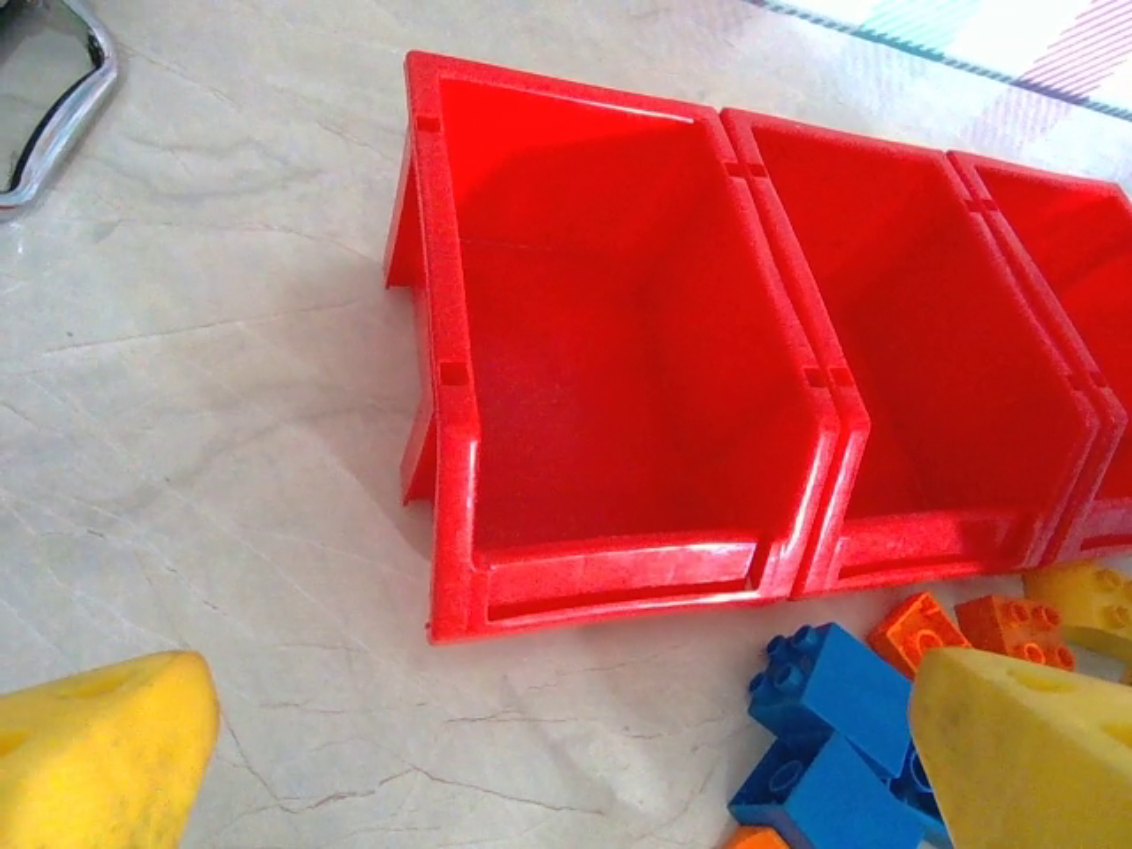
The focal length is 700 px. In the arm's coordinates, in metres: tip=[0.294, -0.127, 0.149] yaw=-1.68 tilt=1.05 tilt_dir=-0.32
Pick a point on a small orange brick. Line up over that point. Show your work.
Small orange brick: at (1009, 627)
Spot straight below the gripper: (405, 778)
Error right in the image: about 0.227 m
Error up in the image: about 0.058 m
Image right, in the arm's axes = (cos(yaw), sin(yaw)) = (cos(-1.68), sin(-1.68)) = (-0.109, -0.994)
Image up, in the arm's axes = (-sin(yaw), cos(yaw)) = (0.994, -0.109)
Move = error right * image right + error up * image up = 0.227 * (-0.109, -0.994) + 0.058 * (0.994, -0.109) = (0.033, -0.232) m
Target = tip + move = (0.294, -0.127) + (0.033, -0.232) = (0.327, -0.359) m
Length of the move = sqrt(0.033^2 + (-0.232)^2) = 0.234 m
Lined up already (within 0.02 m)? 0.234 >= 0.02, so no
